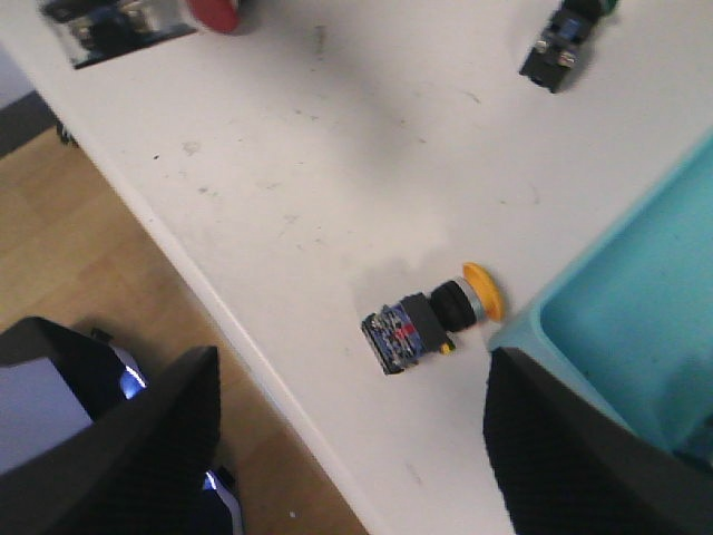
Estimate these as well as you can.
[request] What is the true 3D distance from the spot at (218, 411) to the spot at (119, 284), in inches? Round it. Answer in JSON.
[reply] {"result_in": 40}
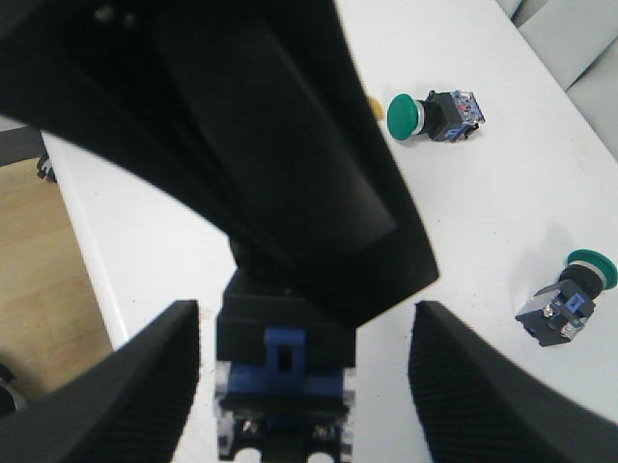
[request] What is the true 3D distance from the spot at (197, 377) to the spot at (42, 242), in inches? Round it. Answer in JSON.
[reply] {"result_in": 39}
